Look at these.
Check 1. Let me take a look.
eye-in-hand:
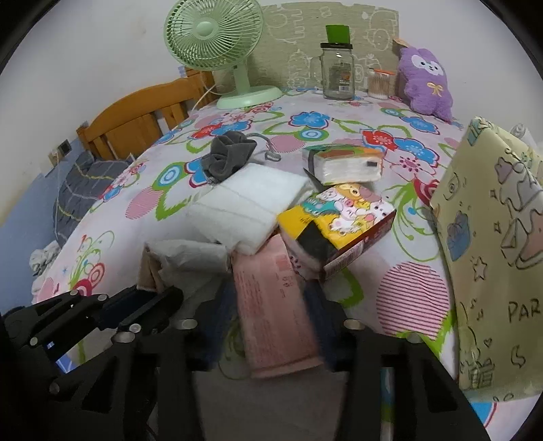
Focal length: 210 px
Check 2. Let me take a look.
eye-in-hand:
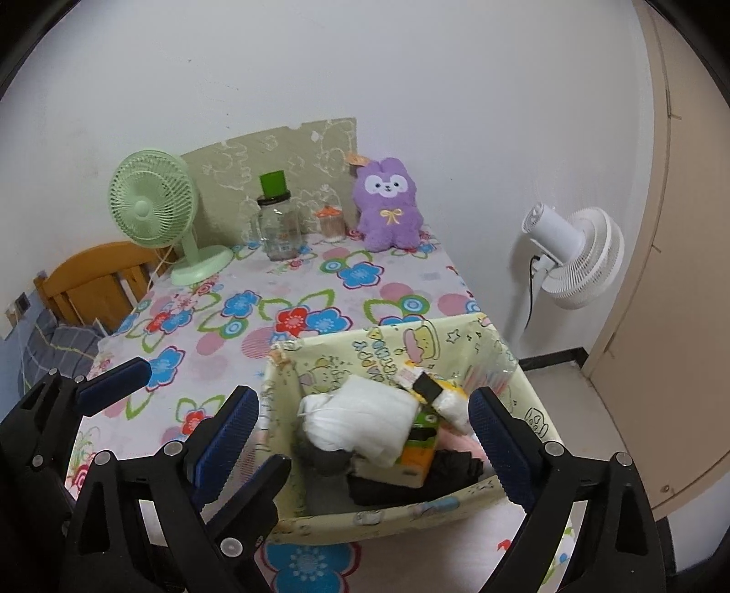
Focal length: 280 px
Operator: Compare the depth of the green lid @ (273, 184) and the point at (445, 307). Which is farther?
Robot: the green lid @ (273, 184)
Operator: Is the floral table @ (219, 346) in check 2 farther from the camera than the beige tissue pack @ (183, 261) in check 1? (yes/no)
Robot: yes
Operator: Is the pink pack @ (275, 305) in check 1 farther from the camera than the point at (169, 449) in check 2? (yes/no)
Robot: yes
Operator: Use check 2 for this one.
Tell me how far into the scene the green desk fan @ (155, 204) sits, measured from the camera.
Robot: 390 mm
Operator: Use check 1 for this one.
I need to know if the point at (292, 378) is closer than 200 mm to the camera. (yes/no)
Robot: yes
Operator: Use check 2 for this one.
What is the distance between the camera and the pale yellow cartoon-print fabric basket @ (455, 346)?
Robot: 253 mm
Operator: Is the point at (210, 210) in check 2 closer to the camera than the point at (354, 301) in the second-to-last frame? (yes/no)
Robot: no
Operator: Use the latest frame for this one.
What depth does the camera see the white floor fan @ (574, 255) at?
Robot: 528 mm
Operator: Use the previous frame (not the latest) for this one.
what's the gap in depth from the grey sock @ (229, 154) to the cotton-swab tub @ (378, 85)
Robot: 200 mm
